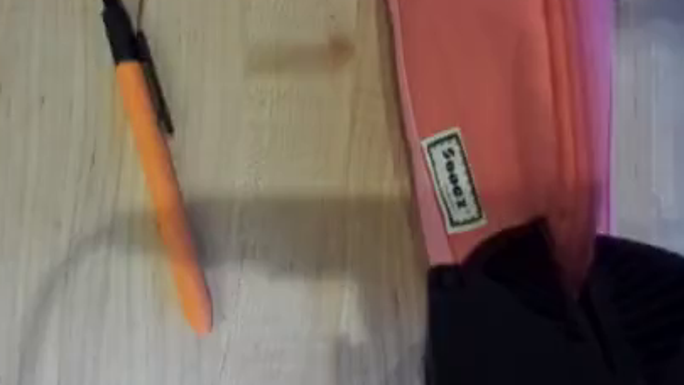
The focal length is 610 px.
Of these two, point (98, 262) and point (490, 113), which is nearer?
point (490, 113)

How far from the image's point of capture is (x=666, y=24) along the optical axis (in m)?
0.274

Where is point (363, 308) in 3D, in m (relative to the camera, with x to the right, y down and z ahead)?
(0.009, 0.048, 0.255)

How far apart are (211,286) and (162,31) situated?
109mm

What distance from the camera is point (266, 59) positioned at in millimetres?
270

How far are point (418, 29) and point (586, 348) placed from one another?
12.4cm

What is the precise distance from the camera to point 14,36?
271mm

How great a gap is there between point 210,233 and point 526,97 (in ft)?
0.463

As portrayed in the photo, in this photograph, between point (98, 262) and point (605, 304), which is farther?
point (98, 262)

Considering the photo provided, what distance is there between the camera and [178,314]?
0.255 m

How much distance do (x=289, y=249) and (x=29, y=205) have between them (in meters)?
0.103

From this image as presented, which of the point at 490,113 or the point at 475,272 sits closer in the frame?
the point at 475,272

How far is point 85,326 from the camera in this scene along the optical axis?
25.5 centimetres

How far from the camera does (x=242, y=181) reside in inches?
10.34

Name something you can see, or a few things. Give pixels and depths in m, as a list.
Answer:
- orange pen (159, 198): 0.256 m
- bag (497, 48): 0.189 m

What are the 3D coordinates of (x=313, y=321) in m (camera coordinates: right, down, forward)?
(-0.011, 0.053, 0.255)

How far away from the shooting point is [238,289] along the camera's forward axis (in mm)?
257

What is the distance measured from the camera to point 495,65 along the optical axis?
0.190 meters
